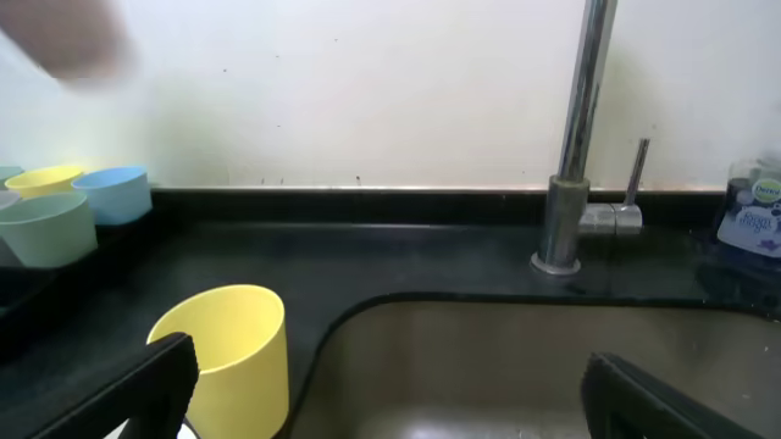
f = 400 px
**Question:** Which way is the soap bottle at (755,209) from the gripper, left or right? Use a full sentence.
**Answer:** The soap bottle at (755,209) is positioned to the gripper's right.

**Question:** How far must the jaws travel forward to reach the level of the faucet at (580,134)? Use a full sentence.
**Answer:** Along the gripper's pointing direction, the faucet at (580,134) lies ahead of the fingertips by 251 millimetres.

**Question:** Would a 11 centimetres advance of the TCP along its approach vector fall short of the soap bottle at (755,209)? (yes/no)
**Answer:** yes

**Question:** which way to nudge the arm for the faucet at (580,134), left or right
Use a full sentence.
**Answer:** The faucet at (580,134) lies to the gripper's right.

